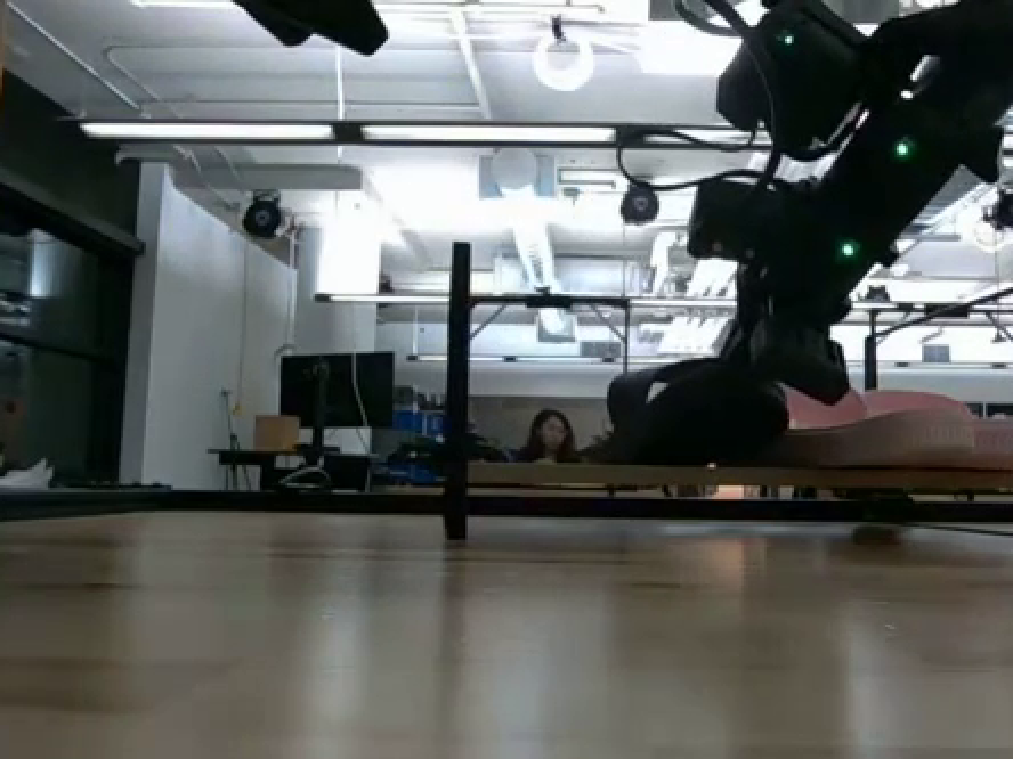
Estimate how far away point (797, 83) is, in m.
0.392
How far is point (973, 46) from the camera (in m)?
0.371
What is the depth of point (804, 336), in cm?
40.2
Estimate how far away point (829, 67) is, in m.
0.388
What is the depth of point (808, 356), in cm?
39.3
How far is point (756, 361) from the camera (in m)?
0.397
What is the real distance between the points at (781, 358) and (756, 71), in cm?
15.6
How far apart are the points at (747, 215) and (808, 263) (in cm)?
5.3
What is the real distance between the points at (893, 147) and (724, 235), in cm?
9.5
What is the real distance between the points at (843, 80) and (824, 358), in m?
0.144
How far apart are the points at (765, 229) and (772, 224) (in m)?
0.010
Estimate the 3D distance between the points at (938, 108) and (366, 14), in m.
0.285
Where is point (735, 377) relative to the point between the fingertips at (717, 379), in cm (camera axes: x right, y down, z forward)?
1.0, -0.1, -1.4
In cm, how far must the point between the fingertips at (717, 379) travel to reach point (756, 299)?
6.5
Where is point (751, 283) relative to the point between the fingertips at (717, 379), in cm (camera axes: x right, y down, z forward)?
1.6, -6.0, -4.0
